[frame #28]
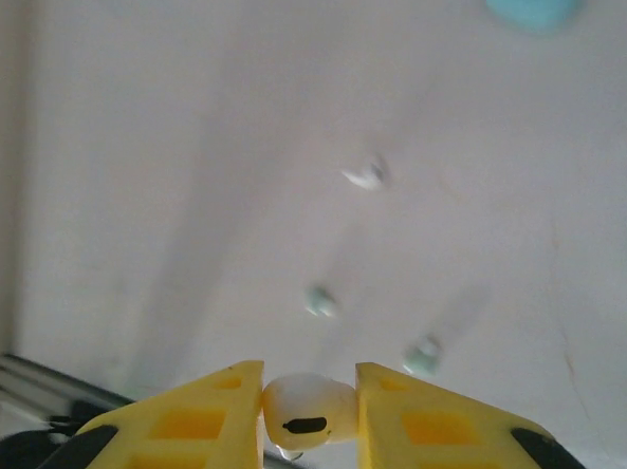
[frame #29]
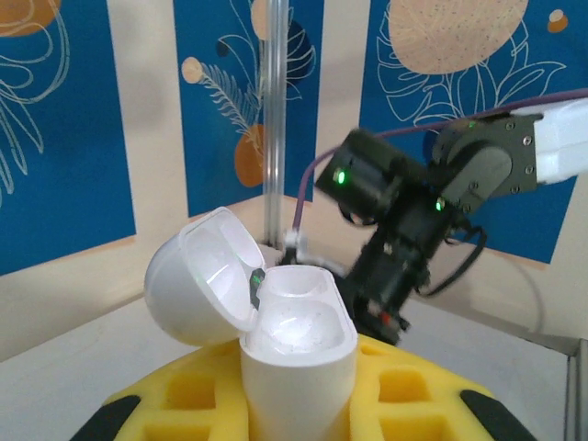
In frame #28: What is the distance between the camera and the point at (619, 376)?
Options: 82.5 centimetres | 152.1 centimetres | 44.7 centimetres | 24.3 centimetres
24.3 centimetres
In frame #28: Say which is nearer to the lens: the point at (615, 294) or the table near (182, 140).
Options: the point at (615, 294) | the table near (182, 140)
the point at (615, 294)
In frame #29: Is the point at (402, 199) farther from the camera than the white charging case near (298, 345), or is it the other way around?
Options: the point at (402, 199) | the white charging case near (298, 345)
the point at (402, 199)
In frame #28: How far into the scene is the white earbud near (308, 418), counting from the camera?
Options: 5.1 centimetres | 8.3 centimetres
8.3 centimetres
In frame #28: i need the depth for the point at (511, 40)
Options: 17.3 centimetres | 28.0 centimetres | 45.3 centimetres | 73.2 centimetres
28.0 centimetres
